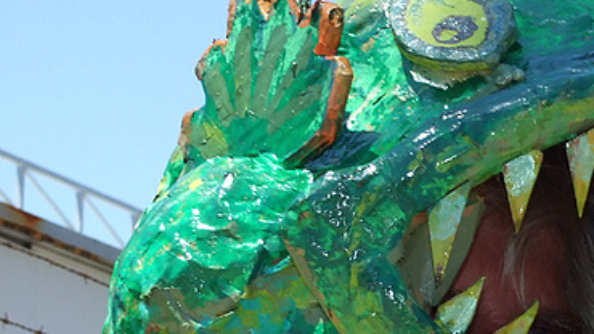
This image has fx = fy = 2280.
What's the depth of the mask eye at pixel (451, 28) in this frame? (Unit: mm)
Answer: 1421
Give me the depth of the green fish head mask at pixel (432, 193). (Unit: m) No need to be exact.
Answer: 1.38
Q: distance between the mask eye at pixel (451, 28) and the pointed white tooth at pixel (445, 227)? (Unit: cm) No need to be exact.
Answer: 13
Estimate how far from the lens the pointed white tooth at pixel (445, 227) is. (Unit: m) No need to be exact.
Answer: 1.39
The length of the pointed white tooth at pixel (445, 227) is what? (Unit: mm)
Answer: 60
